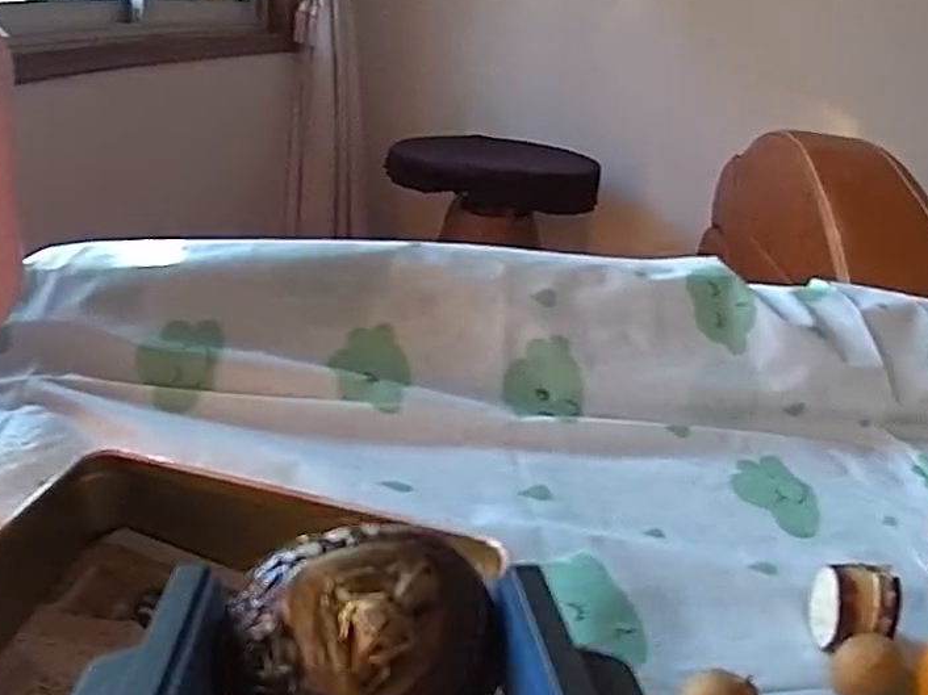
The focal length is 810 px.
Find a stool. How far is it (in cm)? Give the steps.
Position in the image: (500, 183)
Opposite edges: (392, 181), (596, 199)
Size in pixels = √((596 − 392)² + (199 − 181)²) = 205 px
True size ≈ 54.7 cm
Depth = focal length × true size ÷ size in pixels = 810 × 54.7 ÷ 205 = 216.1 cm
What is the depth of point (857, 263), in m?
1.13
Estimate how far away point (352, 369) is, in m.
0.41
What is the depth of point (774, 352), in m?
0.41
